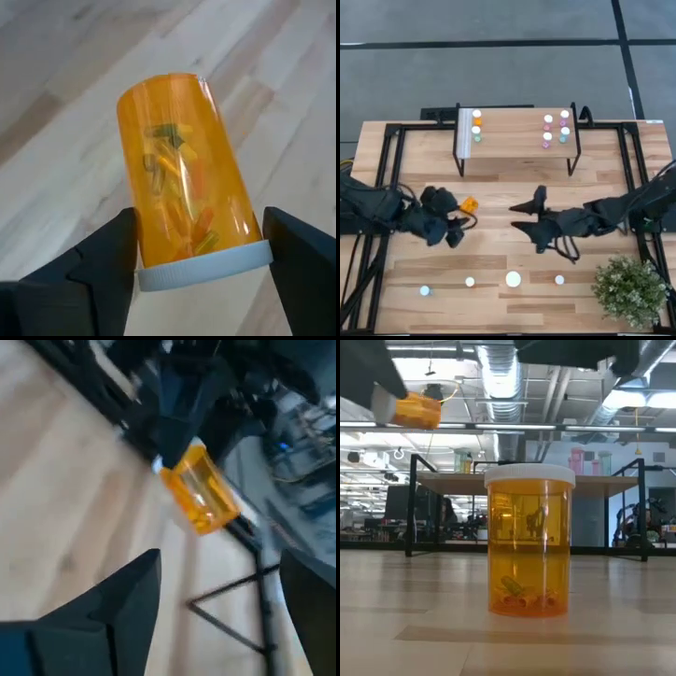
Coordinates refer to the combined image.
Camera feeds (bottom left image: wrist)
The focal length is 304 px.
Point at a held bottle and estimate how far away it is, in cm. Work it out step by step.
Position in the image: (202, 488)
Opposite edges: (176, 503), (221, 477)
Apparent span = √((221 - 176)² + (503 - 477)²) = 52 px
Actual span ≈ 4.1 cm
Depth = focal length × actual span / apparent span = 304 × 4.1 / 52 = 24.0 cm
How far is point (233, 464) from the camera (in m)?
3.659
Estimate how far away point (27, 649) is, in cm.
3.6
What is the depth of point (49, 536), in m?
0.330
